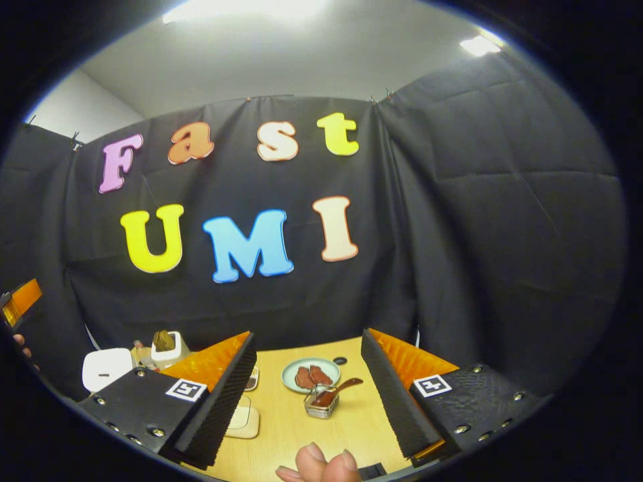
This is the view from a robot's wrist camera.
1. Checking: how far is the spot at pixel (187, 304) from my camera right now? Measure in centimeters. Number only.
78.2
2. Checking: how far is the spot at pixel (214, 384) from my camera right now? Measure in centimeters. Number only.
6.8
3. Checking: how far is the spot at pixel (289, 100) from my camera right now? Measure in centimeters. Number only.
91.7
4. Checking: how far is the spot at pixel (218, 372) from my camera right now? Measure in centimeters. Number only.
8.0
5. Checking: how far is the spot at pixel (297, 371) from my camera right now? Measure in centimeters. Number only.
61.8
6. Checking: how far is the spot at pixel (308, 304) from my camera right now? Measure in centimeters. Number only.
91.8
